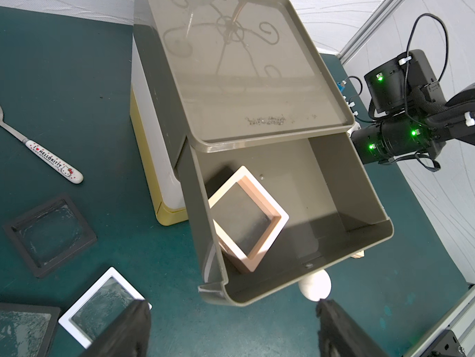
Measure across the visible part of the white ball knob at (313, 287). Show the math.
True size: about 2.7 cm
Edges: (301, 292), (330, 280)
Apparent size = sqrt((330 - 301)^2 + (292 - 280)^2) = 31 px
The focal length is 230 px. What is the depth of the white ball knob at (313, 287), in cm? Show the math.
Distance from the camera = focal length * true size / apparent size = 230 * 2.7 / 31 = 20.0 cm
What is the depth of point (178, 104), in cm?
17.7
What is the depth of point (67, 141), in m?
0.334
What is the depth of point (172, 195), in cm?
25.7
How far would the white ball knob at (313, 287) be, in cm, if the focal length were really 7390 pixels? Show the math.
Distance from the camera = focal length * true size / apparent size = 7390 * 2.7 / 31 = 643.6 cm
